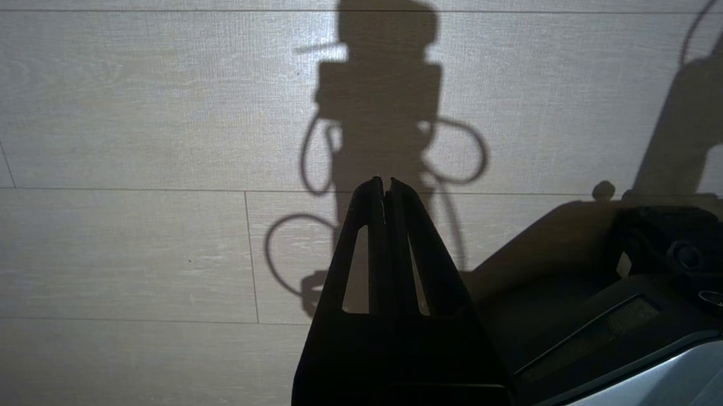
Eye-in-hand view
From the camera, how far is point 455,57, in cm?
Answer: 43.0 cm from the camera.
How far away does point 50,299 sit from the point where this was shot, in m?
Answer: Its depth is about 0.541 m.
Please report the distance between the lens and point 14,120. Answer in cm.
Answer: About 45.1 cm.
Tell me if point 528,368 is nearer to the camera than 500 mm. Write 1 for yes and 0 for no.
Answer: 1
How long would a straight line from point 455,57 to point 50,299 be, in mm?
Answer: About 600 mm.
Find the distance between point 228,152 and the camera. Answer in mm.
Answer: Roughly 464 mm.
